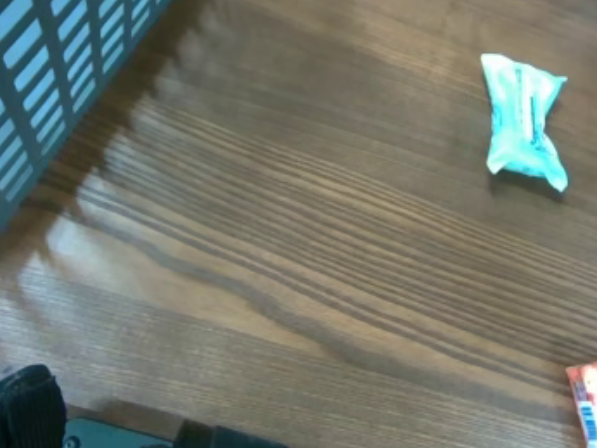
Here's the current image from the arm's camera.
Give me the depth of the surface at [310, 230]. (Unit: cm) Tell me briefly.
Answer:
I'd estimate 44.6 cm.
How far is the surface at [137, 47] from where the picture was taken? (Unit: cm) Tell me briefly.
Answer:
It's roughly 46.9 cm from the lens.
Camera distance of the surface at [78, 16]? (Unit: cm) Tell me briefly.
Answer:
Depth: 31.2 cm.
How far is it from the surface at [78, 16] over to the surface at [137, 47]? (Unit: cm) Tell me briefly.
Answer:
They're about 16.1 cm apart.
